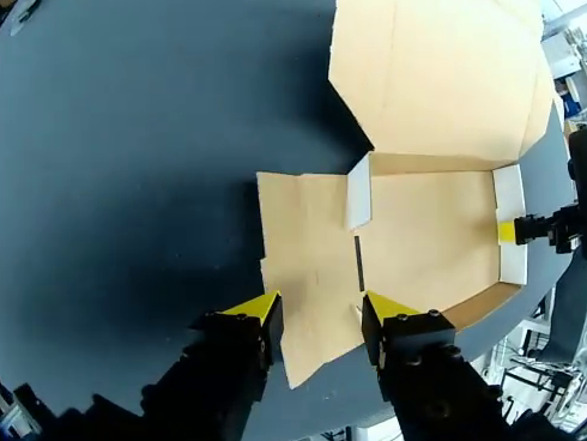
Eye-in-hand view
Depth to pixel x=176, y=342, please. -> ~156 millimeters.
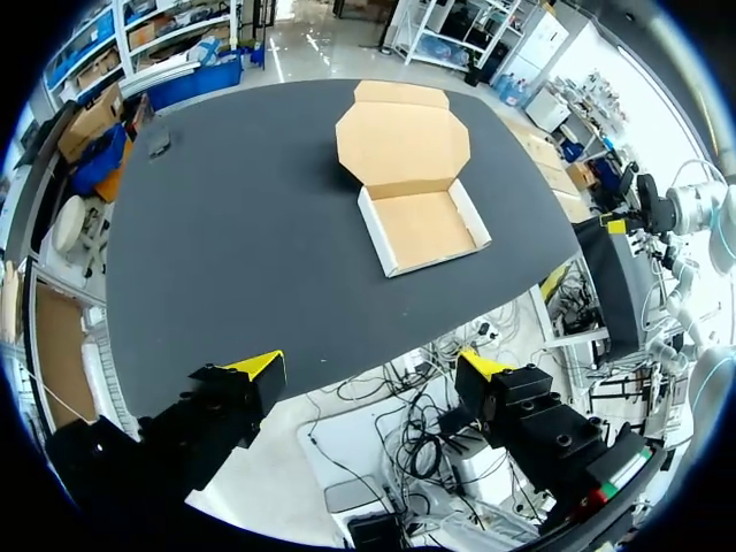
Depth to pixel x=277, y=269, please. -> ~327 millimeters.
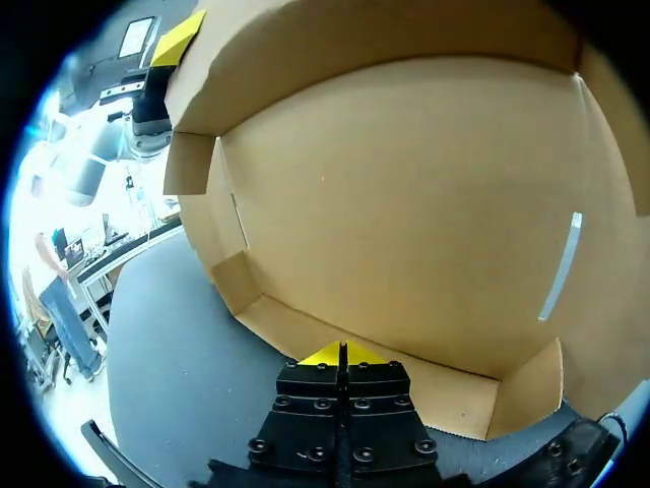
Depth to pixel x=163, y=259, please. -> ~308 millimeters.
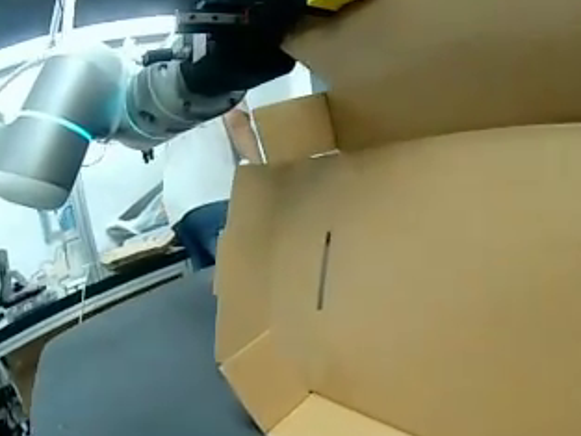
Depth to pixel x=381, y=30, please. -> ~183 millimeters.
